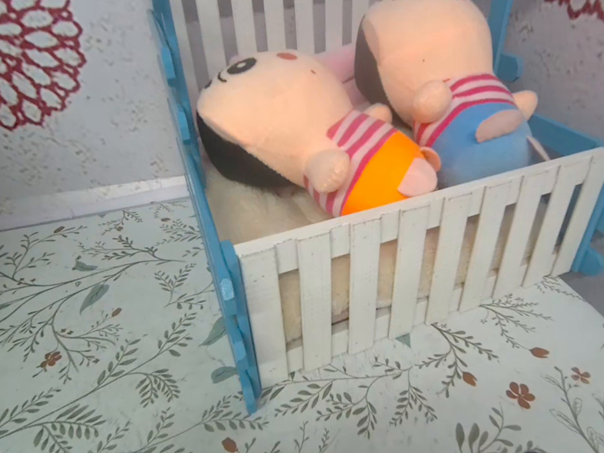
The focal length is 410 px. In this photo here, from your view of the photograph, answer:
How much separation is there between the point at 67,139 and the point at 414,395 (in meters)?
0.427

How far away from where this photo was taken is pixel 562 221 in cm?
28.7

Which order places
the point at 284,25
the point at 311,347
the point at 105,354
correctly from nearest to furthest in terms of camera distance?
the point at 311,347 < the point at 105,354 < the point at 284,25

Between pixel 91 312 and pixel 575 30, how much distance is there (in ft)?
1.450

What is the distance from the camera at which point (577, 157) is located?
0.267 meters

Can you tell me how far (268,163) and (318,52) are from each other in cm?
21.6

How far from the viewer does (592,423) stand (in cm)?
22.1

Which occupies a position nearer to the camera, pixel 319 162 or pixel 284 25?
pixel 319 162

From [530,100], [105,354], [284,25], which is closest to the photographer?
[105,354]

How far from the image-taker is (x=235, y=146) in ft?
0.920

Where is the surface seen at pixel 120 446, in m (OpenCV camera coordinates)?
(-0.106, 0.120, 0.239)

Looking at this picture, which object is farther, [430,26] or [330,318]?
[430,26]

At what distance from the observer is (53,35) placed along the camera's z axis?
41.5 centimetres

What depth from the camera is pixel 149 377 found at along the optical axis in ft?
0.907

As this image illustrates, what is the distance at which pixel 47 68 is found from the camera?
42.6cm

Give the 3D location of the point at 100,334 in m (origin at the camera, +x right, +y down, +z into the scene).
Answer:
(-0.149, 0.076, 0.311)

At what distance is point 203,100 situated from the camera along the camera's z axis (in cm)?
28.2

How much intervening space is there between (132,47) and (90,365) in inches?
11.81

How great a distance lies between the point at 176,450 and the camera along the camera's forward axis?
23.4cm

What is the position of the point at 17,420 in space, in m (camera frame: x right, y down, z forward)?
(-0.176, 0.113, 0.258)

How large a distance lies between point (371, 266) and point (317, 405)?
0.089m

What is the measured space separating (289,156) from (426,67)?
4.75 inches

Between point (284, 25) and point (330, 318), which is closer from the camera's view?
point (330, 318)
